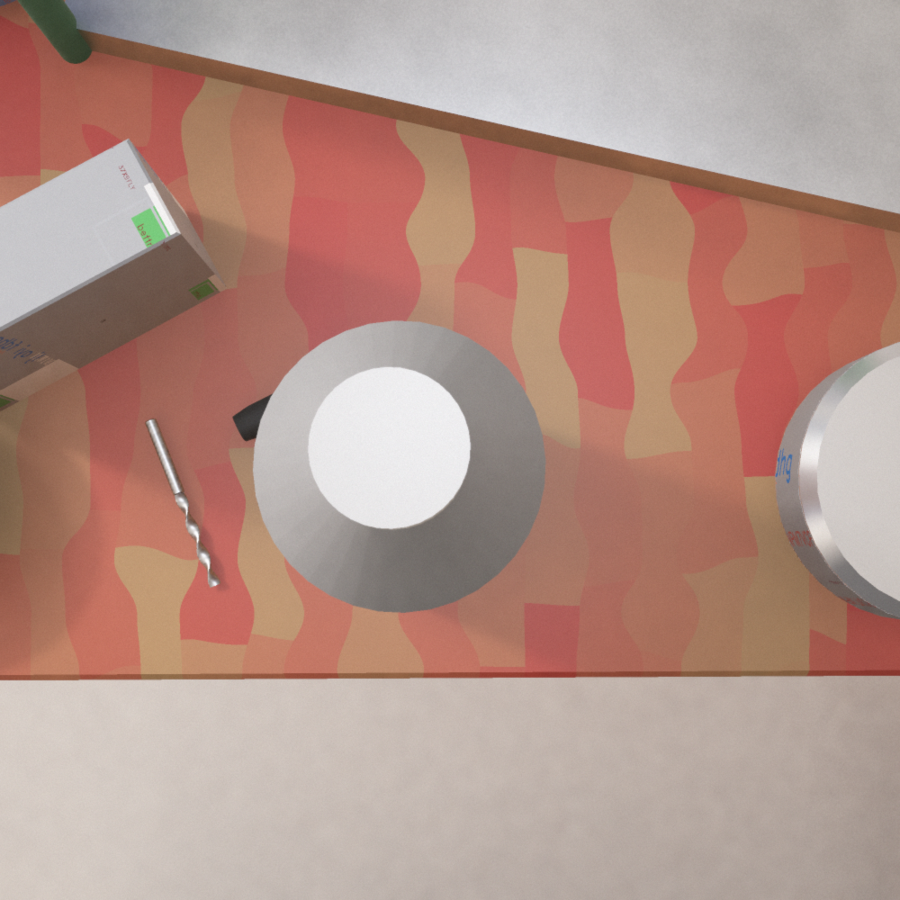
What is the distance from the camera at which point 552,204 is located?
1.321 feet

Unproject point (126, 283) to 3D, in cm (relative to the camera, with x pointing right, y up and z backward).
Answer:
(-9.0, 4.6, -34.4)

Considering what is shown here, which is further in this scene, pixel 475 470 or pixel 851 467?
pixel 851 467

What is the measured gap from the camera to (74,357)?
383 mm

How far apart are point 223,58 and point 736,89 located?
16.0 centimetres

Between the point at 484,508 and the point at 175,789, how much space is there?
929 mm

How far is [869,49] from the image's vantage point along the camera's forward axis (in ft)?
1.276

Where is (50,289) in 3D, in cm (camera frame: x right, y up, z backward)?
(-10.5, 4.2, -32.8)

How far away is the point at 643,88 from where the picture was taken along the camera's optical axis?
0.388m

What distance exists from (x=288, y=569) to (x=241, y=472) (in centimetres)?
3.4

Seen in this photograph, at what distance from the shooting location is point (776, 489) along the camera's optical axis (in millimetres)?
390

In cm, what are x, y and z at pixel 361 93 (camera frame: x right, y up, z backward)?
(-2.8, 11.1, -38.8)

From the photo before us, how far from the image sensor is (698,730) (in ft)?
3.647

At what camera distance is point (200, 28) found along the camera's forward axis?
1.275 ft

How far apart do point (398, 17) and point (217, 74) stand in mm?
62

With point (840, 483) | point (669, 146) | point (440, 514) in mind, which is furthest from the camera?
point (669, 146)

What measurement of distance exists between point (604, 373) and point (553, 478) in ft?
0.122

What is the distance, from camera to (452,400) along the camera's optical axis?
23.1 cm

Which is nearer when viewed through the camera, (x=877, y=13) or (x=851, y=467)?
(x=851, y=467)

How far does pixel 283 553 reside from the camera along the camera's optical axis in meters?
0.278

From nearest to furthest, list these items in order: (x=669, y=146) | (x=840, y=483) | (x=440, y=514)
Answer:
(x=440, y=514) < (x=840, y=483) < (x=669, y=146)

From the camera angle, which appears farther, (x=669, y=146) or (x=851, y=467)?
(x=669, y=146)

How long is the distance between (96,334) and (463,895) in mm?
852
